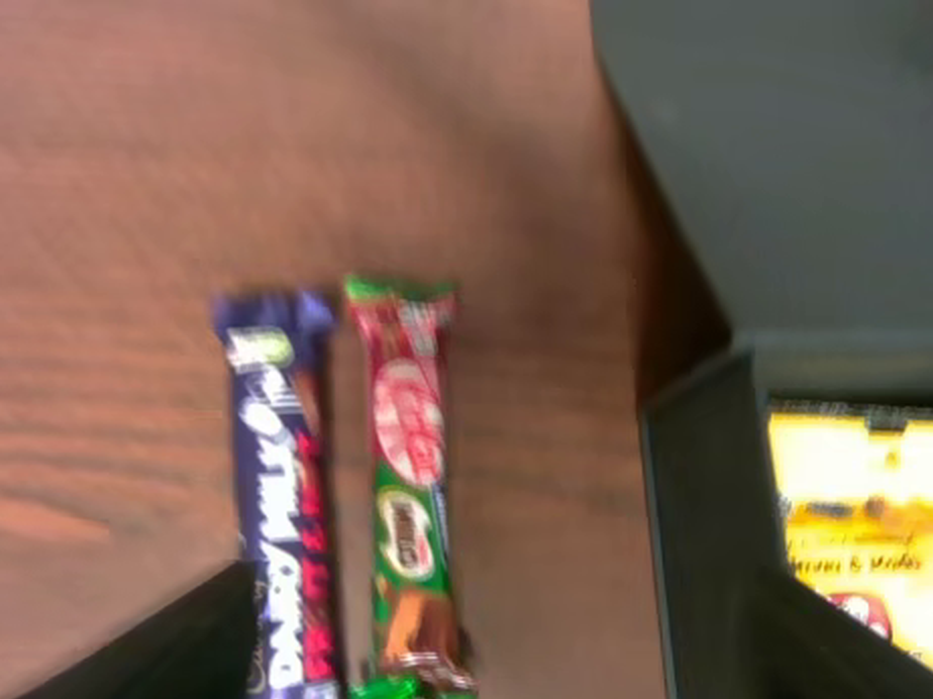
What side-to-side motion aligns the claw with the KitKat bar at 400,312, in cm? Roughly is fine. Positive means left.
+4
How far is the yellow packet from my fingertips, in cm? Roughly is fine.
17
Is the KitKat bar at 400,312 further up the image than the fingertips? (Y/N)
Y
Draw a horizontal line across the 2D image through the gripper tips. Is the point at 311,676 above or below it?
below
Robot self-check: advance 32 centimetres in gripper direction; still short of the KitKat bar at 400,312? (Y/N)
N
